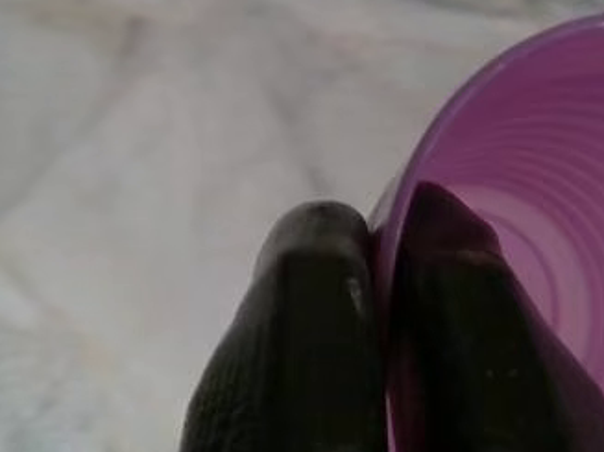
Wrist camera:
Input: Which one's further back, point <274, 183> or point <593, 107>?
Output: point <274, 183>
Input: Judging from the image, how far is point <34, 71> from point <39, 371> (millimetres)?
Output: 323
Input: How far from point <96, 4> is point <209, 240> (millimetres)?
Output: 300
